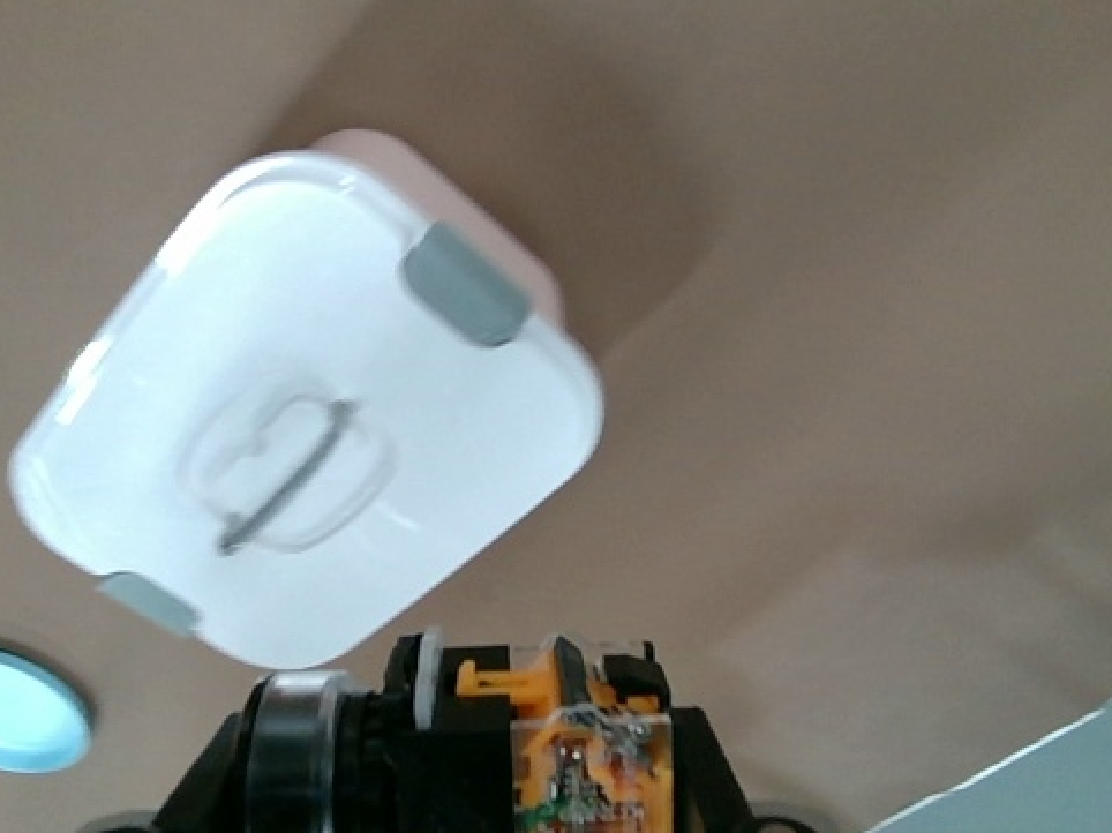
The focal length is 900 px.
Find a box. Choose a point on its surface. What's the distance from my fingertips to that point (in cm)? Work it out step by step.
Where the fingertips would meet: at (465, 743), depth ≈ 16.4 cm
Box: at (243, 368), depth ≈ 46.7 cm
Forward = object depth − fingertip depth = 46.7 − 16.4 = 30.3 cm
Right of the fingertips ≈ -13.6 cm
Down from the fingertips ≈ -8.6 cm
Total distance = √(forward² + right² + down²) = √(30.3² + (-13.6)² + (-8.6)²) = 34.3 cm
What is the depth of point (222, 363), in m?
0.466
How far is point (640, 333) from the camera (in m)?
0.618
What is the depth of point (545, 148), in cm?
54.8
